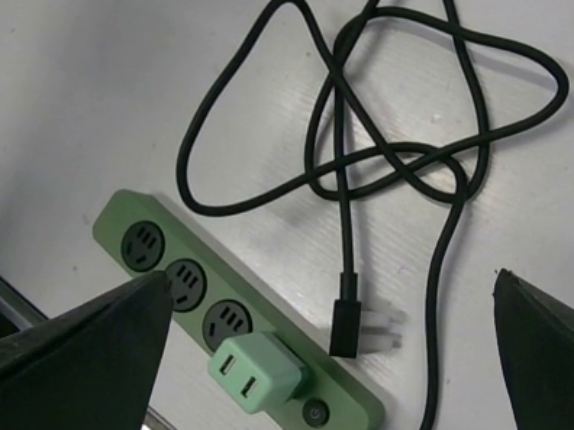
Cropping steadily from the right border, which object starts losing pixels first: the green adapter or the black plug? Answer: the black plug
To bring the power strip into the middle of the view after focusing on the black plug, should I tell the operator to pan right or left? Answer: left
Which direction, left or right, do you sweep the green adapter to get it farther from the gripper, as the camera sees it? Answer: left
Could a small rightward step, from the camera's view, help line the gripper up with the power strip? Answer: no
